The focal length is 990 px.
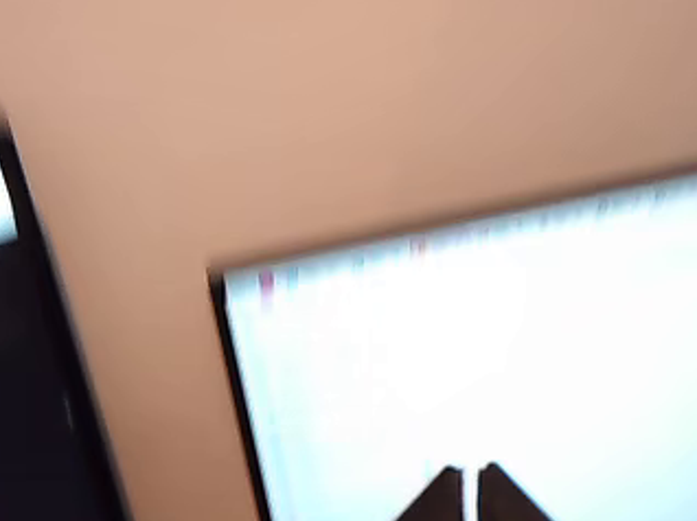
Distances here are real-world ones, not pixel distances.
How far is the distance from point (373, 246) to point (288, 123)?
95 millimetres

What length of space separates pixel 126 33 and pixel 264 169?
0.082 m

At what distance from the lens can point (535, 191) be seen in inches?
20.04

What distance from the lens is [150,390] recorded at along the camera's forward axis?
0.476 metres

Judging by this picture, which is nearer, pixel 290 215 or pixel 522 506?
pixel 522 506

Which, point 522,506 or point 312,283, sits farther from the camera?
point 312,283

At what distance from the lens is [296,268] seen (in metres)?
0.388

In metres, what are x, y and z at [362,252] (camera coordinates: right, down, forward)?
(0.006, -0.003, 0.392)

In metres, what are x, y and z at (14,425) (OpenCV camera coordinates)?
(-0.133, 0.067, 0.413)

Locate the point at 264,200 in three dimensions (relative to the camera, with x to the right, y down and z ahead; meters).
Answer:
(-0.039, -0.028, 0.466)

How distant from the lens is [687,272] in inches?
16.59

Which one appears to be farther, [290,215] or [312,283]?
[290,215]

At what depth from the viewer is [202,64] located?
1.449 ft

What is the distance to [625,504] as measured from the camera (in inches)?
16.99

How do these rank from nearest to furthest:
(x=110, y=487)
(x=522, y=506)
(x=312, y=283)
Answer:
(x=522, y=506) → (x=312, y=283) → (x=110, y=487)

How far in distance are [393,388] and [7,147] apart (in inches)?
7.09

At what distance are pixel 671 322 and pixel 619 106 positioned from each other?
140mm

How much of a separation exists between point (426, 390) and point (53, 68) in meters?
0.202

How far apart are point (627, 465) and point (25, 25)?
314 mm

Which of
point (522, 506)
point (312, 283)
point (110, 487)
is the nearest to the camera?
point (522, 506)

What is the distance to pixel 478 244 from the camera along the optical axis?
0.401 metres

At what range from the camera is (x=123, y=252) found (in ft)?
1.487

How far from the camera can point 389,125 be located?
47.4 centimetres
